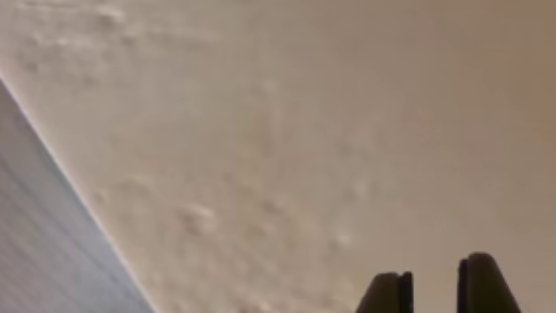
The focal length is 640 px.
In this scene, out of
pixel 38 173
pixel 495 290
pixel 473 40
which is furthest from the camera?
pixel 38 173

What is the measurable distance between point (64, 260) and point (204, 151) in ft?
0.690

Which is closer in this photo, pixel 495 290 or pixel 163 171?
pixel 495 290

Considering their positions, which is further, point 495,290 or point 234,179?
point 234,179

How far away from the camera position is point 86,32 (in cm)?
17.2

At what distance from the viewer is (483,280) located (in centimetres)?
8.3

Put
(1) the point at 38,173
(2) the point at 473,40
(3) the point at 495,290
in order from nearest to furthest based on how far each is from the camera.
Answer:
(3) the point at 495,290
(2) the point at 473,40
(1) the point at 38,173

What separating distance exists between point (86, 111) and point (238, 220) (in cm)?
4.7

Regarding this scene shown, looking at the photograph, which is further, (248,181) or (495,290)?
(248,181)

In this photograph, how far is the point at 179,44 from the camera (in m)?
0.170

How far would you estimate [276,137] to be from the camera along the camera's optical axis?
171 mm

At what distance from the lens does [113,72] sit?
0.567 feet

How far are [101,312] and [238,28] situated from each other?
0.233 meters

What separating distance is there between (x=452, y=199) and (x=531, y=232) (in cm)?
2.4

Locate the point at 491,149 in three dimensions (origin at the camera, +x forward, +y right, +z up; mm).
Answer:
(164, 56, 1)

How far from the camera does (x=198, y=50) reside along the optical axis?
170mm

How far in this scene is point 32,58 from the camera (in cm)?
17.5

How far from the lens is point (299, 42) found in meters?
0.167

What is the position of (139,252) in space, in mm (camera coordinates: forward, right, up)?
(178, -34, -24)

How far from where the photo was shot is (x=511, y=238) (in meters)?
0.168

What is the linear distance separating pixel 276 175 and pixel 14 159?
8.64 inches

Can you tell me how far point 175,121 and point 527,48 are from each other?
0.093 metres

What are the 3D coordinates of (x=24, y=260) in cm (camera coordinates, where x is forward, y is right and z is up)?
(36.7, -12.5, -5.1)
